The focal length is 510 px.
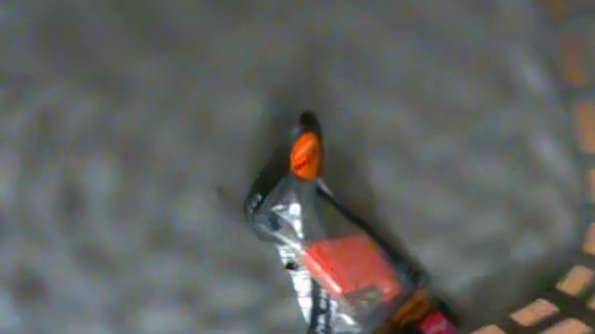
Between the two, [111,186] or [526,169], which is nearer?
[111,186]

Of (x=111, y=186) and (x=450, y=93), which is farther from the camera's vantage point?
(x=450, y=93)

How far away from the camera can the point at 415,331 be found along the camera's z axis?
0.808 ft

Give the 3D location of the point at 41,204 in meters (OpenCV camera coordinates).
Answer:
(-0.112, 0.017, 0.232)

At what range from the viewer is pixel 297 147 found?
0.785ft

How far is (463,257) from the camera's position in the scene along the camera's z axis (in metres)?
0.264

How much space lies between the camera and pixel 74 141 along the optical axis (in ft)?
0.767

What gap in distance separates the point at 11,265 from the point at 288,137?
13.5cm

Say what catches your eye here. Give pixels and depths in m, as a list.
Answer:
- packet [341,278]: 0.236 m

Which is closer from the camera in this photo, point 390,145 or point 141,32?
point 141,32

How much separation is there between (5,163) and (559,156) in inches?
10.58

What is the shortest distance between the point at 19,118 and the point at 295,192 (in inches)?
4.83

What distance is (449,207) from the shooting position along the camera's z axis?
0.863ft

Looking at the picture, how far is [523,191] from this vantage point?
0.878ft

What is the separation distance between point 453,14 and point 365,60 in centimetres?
5.1

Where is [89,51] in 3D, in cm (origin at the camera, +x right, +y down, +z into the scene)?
(-8.9, -5.0, 23.3)

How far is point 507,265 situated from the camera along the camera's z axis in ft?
0.875

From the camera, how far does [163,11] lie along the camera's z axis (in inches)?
9.25
